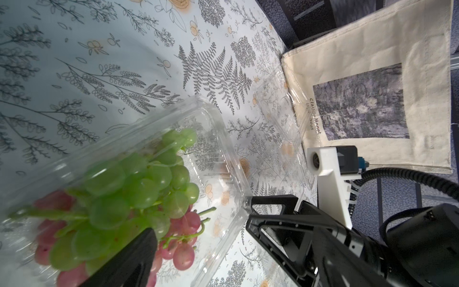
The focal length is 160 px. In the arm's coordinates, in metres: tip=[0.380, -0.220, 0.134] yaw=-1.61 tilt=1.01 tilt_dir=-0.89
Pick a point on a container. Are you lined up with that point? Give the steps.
Container: at (211, 162)
Spot straight below the gripper: (148, 203)
Gap right in the image ≈ 0.082 m
Gap up in the image ≈ 0.040 m
Image right, in the arm's axes = (cos(yaw), sin(yaw)) = (cos(-1.61), sin(-1.61)) = (-0.039, -0.999)
Image up, in the arm's axes = (-sin(yaw), cos(yaw)) = (0.999, -0.039)
Move = gap right × image right + gap up × image up = 0.082 × (-0.039, -0.999) + 0.040 × (0.999, -0.039) = (0.037, -0.083) m
New position = tip + move = (0.380, -0.220) + (0.037, -0.083) = (0.417, -0.303) m
Distance to move = √(0.037² + (-0.083)²) = 0.091 m
Lined up (within 0.02 m)? 0.091 ≥ 0.02, so no
